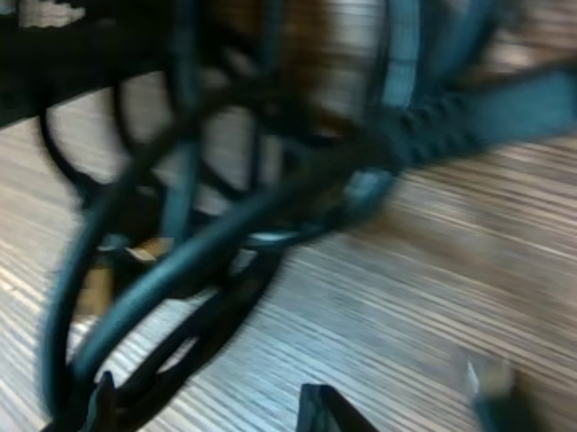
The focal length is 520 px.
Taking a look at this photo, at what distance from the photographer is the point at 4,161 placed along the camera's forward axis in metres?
0.260

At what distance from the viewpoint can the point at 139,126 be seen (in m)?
0.206

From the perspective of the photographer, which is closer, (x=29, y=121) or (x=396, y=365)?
(x=396, y=365)

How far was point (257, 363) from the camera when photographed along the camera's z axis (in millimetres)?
192

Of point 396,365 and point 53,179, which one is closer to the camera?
point 396,365

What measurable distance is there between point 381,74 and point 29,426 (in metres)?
0.275

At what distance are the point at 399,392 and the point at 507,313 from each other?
0.135 ft

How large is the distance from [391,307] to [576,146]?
0.065m

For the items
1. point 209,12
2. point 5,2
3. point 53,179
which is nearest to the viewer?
point 5,2

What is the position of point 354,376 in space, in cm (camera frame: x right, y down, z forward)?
(2.0, 5.2, 17.3)

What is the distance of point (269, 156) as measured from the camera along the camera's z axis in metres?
0.176

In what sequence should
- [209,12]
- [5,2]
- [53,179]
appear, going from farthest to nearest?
1. [53,179]
2. [209,12]
3. [5,2]

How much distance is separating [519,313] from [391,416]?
2.04 inches

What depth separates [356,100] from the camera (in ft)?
0.522

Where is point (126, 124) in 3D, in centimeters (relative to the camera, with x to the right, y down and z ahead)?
(-6.7, -3.8, 20.8)

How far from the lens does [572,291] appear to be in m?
0.139

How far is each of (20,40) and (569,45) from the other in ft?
0.447

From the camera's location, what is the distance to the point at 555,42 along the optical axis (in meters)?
0.133

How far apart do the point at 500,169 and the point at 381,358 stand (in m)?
0.066

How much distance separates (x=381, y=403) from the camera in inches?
6.66

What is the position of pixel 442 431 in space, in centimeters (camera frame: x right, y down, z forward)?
(4.5, 6.4, 16.1)

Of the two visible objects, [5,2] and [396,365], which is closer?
[5,2]

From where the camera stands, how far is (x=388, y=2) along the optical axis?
0.148m
